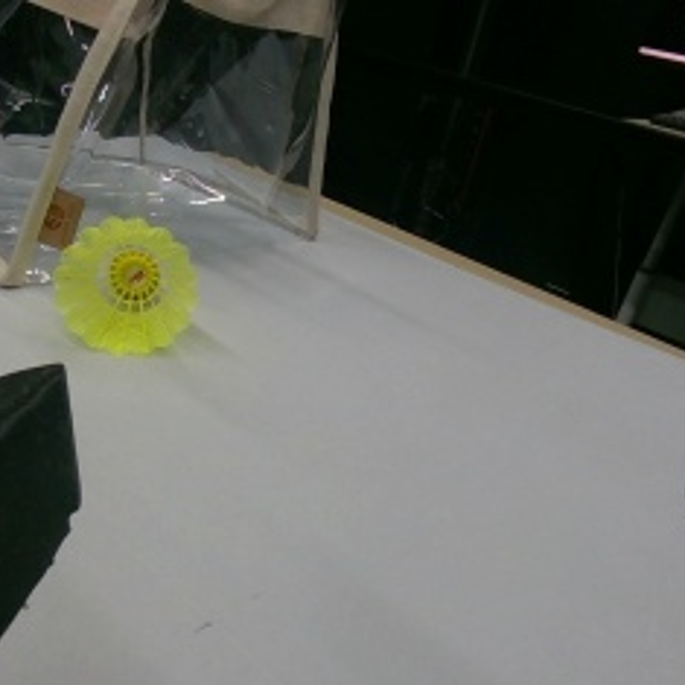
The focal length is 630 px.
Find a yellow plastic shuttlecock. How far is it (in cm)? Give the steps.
Location: (126, 272)
Edges: (56, 285), (193, 285)
Size in pixels = 193 - 56 = 137 px
True size: about 6.3 cm
Depth = focal length * true size / size in pixels = 630 * 6.3 / 137 = 29.0 cm
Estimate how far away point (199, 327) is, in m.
0.344
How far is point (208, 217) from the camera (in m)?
0.506
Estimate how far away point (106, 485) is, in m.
0.228
